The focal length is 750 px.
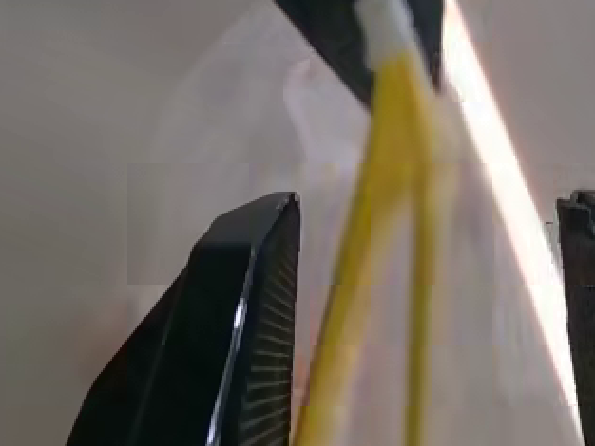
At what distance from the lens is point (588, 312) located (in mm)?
83

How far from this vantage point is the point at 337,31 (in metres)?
0.102

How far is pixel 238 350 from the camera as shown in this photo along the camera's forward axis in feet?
0.219

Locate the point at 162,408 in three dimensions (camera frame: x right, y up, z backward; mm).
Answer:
(-11, -15, -63)

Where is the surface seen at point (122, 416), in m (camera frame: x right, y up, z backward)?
(-0.014, -0.016, -0.064)

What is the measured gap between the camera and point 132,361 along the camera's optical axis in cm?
6.8

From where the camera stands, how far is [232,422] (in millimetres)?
63

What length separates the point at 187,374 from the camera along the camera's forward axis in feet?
0.214

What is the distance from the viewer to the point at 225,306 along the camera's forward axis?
7.0 centimetres

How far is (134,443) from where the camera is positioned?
6.2 cm

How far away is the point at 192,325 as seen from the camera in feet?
0.227
